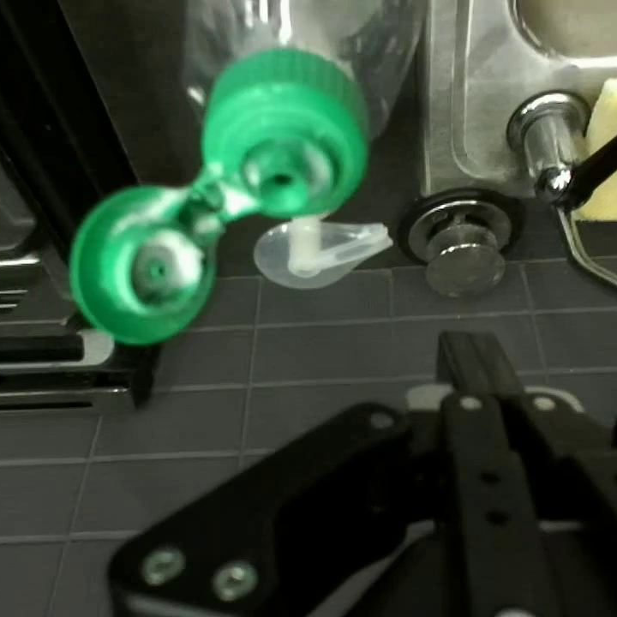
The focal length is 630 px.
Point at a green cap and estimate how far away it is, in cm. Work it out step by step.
Pixel: (283, 138)
Endpoints: (94, 326), (346, 74)
Apparent size = sqrt((346 - 94)**2 + (326 - 74)**2) = 356 px
Real size ~ 6.2 cm
Distance = focal length * real size / apparent size = 630 * 6.2 / 356 = 11.0 cm
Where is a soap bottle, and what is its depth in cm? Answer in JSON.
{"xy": [294, 62], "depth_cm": 10.8}
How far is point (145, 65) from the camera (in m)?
0.341
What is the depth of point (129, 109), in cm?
36.3
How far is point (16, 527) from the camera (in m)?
0.373
